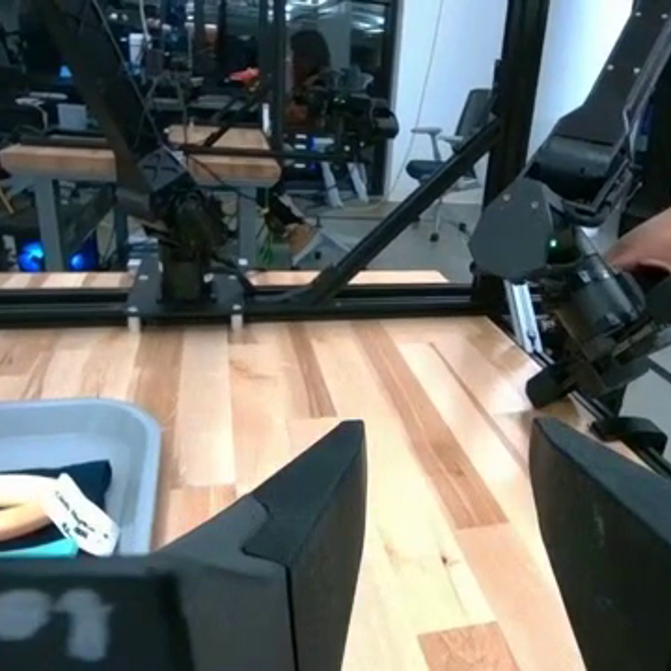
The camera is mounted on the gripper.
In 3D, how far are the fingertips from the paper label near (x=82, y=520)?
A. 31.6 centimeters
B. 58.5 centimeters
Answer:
A
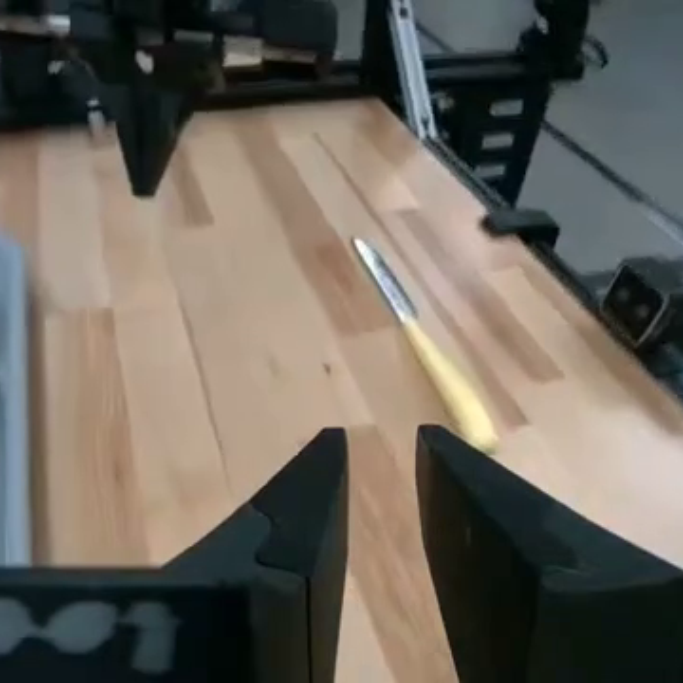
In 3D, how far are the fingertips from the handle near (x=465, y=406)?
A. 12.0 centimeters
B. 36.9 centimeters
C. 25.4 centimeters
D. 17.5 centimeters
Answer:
C
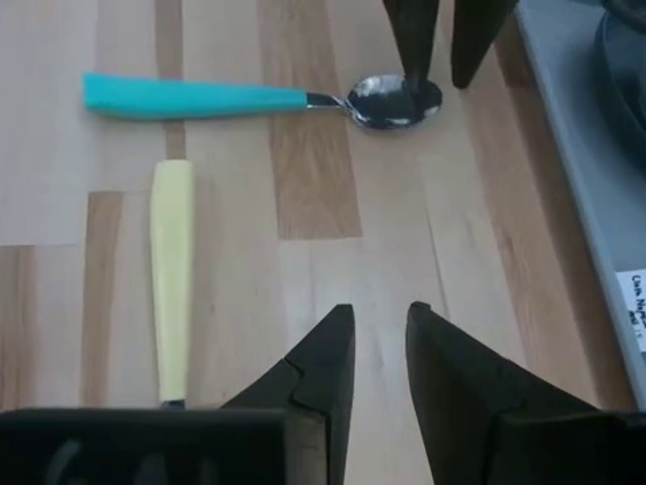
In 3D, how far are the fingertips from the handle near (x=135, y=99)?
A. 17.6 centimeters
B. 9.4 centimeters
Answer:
A
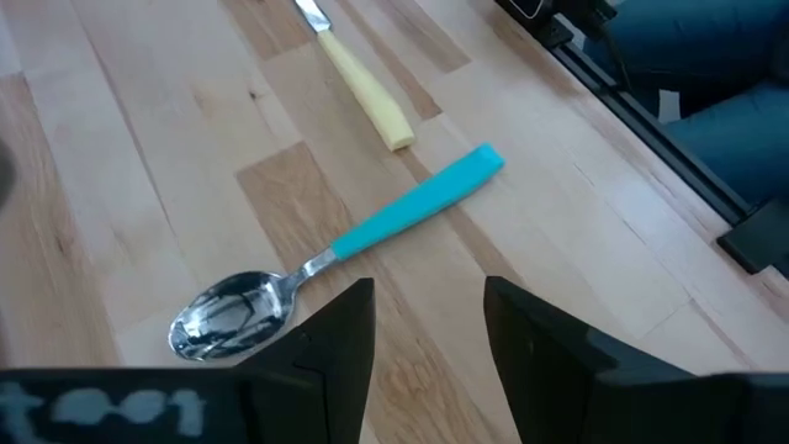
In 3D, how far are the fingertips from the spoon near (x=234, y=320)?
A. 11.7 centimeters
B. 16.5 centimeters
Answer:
A
